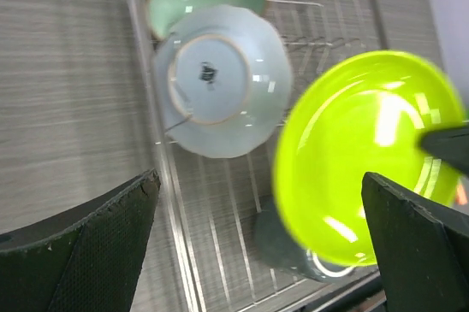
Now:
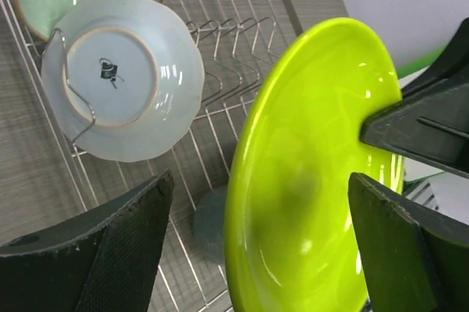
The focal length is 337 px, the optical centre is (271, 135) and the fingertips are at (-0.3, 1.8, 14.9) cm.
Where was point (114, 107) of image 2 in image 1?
[208, 106]
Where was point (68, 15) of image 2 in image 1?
[182, 21]
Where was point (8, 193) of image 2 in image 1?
[108, 166]
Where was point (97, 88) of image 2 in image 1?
[196, 88]
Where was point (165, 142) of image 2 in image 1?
[245, 145]
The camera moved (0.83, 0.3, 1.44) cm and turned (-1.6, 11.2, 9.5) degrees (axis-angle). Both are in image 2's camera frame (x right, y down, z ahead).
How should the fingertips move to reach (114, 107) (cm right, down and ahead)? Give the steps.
Match in image 1: (208, 106)
Lens distortion: small, but there's too little parallax to triangulate reliably
Estimated depth ≈ 27.6 cm
Right of the camera = (x - centre x) · depth / focal length = (114 - 271) · 27.6 / 337 = -12.9 cm
Down from the camera = (y - centre y) · depth / focal length = (107 - 135) · 27.6 / 337 = -2.3 cm
From the fingertips = (right, down, depth) - fingertips = (-12.9, -2.3, 27.6) - (-0.3, 1.8, 14.9) = (-12.6, -4.1, 12.7) cm
Between the fingers? no
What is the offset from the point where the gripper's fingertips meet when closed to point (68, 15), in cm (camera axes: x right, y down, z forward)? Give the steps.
Match in image 1: (182, 21)
Lens distortion: small, but there's too little parallax to triangulate reliably
Estimated depth ≈ 28.3 cm
Right of the camera ≈ -17.2 cm
Down from the camera ≈ -10.2 cm
From the fingertips = (right, down, depth) - fingertips = (-17.2, -10.2, 28.3) - (-0.3, 1.8, 14.9) = (-16.9, -12.0, 13.4) cm
Between the fingers? no
